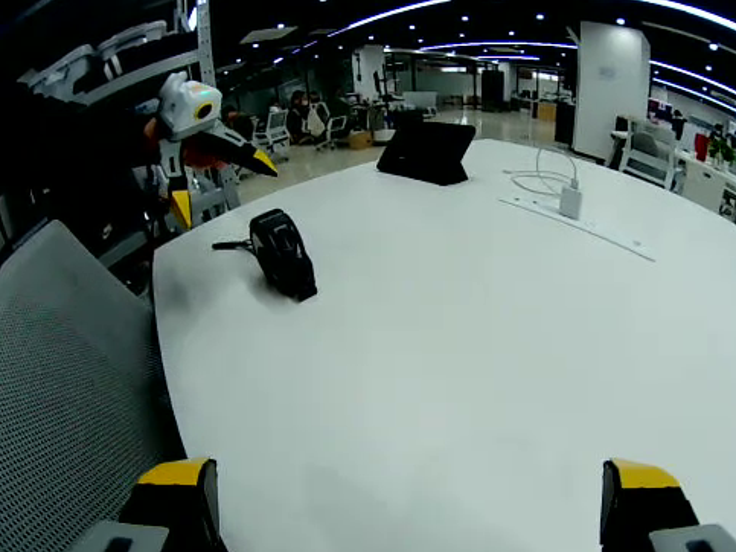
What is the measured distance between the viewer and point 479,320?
0.29m

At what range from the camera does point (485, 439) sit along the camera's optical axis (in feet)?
0.63

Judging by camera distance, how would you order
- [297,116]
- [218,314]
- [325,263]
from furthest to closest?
[297,116] → [325,263] → [218,314]

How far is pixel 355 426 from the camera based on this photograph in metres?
0.22

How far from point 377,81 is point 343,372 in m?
6.42

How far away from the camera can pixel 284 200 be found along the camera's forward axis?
0.69 m

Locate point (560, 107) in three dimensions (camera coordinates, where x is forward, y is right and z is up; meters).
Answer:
(4.413, 3.236, 3.104)

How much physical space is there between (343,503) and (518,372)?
17.1 cm

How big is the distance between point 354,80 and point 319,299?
6464 mm

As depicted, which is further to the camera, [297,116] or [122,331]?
[297,116]

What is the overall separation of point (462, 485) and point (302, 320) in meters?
0.22

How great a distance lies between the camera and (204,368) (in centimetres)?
28.5

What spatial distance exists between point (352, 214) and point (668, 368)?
20.04 inches

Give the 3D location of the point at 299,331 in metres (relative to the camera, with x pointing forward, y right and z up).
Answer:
(0.315, -0.069, -0.054)

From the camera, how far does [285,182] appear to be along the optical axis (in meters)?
3.60

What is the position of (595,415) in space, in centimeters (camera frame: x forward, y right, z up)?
(18.6, 17.3, -10.3)

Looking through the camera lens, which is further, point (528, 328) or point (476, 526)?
point (528, 328)

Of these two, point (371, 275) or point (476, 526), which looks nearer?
point (476, 526)

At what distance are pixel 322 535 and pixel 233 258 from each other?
0.42 meters

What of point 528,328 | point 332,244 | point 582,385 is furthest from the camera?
point 332,244

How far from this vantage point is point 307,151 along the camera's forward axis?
16.300 ft

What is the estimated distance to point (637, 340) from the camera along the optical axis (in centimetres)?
23.7

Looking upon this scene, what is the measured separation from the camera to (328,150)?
15.969 feet
